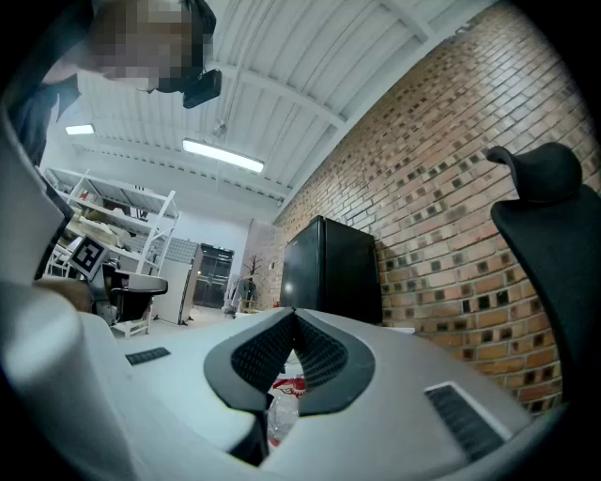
Okay, the point at (204, 297) versus the point at (176, 294): which one's closer to the camera?
[A] the point at (204, 297)
[B] the point at (176, 294)
[B] the point at (176, 294)
In this picture, how far from the camera is the point at (276, 185)?
[A] 228 cm
[B] 395 cm
[A] 228 cm
So how far is the point at (240, 193) from the point at (176, 294)?
[A] 141 cm
[B] 240 cm
[C] 690 cm
[D] 407 cm
[B] 240 cm
Please report the distance between the lens and the point at (190, 155).
[A] 365 cm
[B] 183 cm
[B] 183 cm
how far between the point at (185, 166) and the point at (276, 185)
[A] 544 cm
[B] 310 cm
[C] 177 cm
[C] 177 cm
Does the point at (316, 212) lie farther from the camera than the point at (185, 166)?
[A] Yes
[B] No
[B] No
I'd like to know the distance between the point at (316, 212) and the point at (204, 297).
[A] 420 cm
[B] 174 cm
[C] 271 cm
[A] 420 cm
Checking: how far is the point at (240, 193) from my camera right now?
[A] 488 cm
[B] 341 cm
[C] 238 cm
[D] 167 cm
[C] 238 cm
